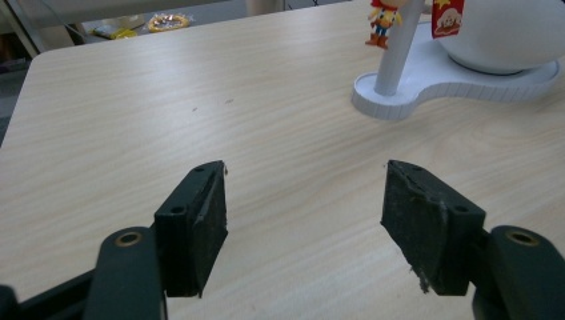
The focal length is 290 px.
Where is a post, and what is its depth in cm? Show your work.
Position in the image: (399, 51)
Edge pixels: (387, 42), (409, 50)
Size in pixels = √((409 − 387)² + (50 − 42)²) = 23 px
Physical size ≈ 1.9 cm
Depth = focal length × physical size / size in pixels = 290 × 1.9 / 23 = 24.0 cm
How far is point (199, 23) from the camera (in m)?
2.131
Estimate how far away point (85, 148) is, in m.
0.228
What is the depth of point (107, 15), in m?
1.265
